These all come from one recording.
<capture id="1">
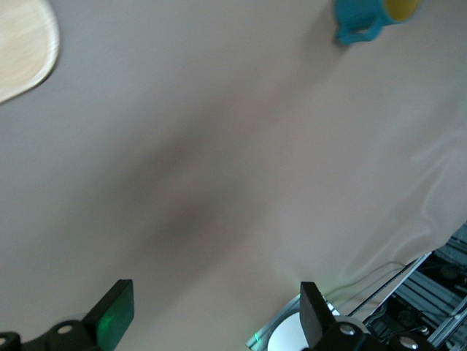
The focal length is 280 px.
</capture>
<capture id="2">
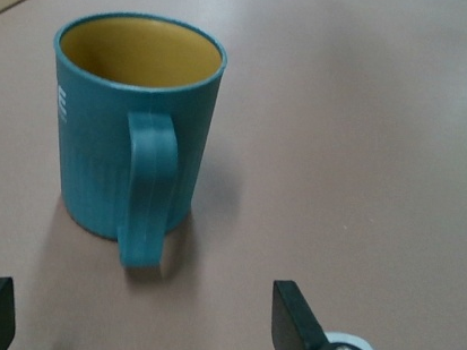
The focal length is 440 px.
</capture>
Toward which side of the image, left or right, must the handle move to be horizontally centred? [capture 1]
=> Left.
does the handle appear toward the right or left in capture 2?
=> Left.
